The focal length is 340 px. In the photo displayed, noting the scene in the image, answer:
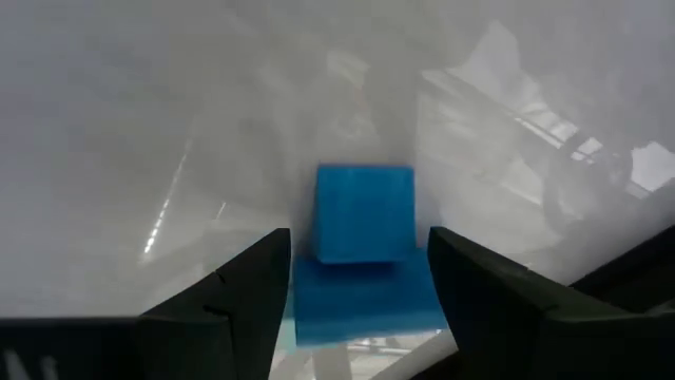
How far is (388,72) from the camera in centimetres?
9.3

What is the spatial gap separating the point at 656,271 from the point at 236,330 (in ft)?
0.608

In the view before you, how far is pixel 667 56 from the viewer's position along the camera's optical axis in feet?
0.316

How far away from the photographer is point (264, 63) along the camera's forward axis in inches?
3.47

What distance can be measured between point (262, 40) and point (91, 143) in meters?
0.060

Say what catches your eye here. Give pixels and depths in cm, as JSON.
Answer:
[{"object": "dark blue block", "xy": [364, 212], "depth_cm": 10.9}]

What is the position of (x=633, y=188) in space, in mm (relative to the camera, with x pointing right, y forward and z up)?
(118, 133, 0)

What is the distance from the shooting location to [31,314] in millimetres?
155

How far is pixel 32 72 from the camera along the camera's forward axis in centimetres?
8.4

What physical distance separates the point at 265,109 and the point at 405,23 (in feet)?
0.142

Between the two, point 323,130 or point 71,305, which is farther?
point 71,305

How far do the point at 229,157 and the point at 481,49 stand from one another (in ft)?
0.258

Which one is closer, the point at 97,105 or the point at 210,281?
the point at 210,281

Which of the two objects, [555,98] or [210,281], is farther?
[555,98]

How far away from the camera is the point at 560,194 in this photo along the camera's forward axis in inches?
5.19

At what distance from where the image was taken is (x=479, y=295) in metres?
0.078

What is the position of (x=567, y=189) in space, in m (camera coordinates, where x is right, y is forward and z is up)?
(0.090, 0.130, 0.000)

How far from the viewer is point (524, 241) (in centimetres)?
15.0
